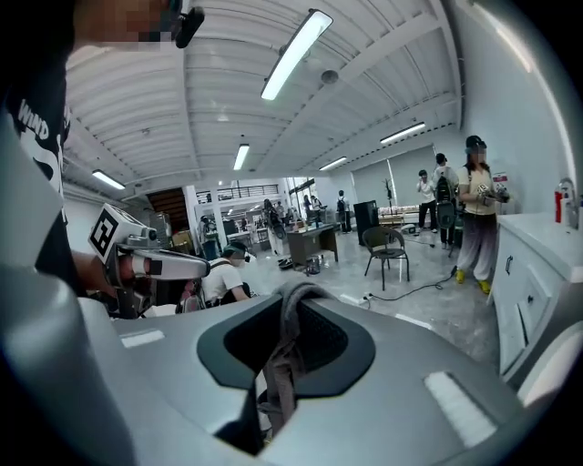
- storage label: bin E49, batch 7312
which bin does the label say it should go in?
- bin E49
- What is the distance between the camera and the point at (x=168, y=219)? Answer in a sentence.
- It's 3.58 m away.
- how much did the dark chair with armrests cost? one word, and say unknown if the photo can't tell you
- unknown
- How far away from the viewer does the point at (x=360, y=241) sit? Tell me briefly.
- Depth: 3.21 m.
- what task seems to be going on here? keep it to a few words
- handling a grey cloth
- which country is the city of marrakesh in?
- marrakesh is in morocco.
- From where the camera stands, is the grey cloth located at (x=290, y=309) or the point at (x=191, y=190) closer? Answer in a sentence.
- The closer one is the grey cloth located at (x=290, y=309).
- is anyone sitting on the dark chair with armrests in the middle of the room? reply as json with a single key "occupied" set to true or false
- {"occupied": false}
